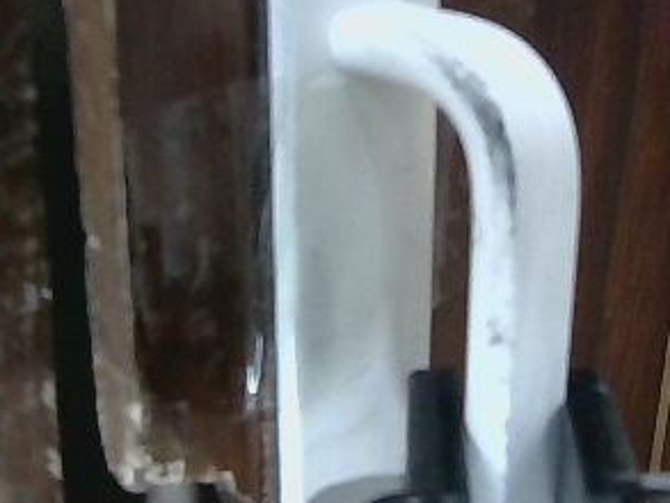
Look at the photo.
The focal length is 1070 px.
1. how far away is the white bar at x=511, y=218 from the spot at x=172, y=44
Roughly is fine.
Approximately 2 inches.
